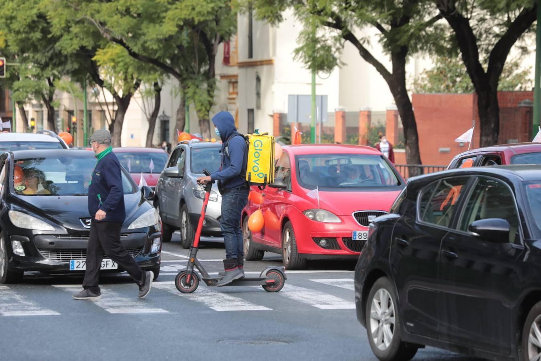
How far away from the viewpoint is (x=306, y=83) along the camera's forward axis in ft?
181

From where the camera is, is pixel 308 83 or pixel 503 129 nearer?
pixel 503 129

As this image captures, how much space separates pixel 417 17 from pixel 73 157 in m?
16.6

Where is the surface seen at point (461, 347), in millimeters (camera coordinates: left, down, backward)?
(-1173, 1025, -6734)

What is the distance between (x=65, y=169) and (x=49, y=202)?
3.39ft

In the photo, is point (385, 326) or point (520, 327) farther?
point (385, 326)

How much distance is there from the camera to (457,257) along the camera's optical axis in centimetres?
682

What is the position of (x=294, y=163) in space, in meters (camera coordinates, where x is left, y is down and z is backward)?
(-0.34, -0.24, -15.29)

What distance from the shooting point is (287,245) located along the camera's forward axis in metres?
14.7

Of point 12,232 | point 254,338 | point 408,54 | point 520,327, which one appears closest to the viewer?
point 520,327

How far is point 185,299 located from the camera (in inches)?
440

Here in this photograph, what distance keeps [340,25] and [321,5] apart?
1545 millimetres

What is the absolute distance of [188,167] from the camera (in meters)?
18.9

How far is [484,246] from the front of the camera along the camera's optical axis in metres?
6.56

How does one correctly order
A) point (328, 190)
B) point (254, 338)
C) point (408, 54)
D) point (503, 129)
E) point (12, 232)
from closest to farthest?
point (254, 338) < point (12, 232) < point (328, 190) < point (408, 54) < point (503, 129)

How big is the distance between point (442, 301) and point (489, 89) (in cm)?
2165

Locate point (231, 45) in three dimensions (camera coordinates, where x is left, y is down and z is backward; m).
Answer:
(2.12, -7.21, -58.69)

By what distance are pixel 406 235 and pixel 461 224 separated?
25.0 inches

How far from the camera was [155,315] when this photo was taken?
9.98 meters

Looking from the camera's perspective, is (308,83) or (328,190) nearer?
(328,190)

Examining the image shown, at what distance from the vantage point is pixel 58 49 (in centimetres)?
5144

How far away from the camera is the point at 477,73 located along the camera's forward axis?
27734mm

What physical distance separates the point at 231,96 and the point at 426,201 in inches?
2044
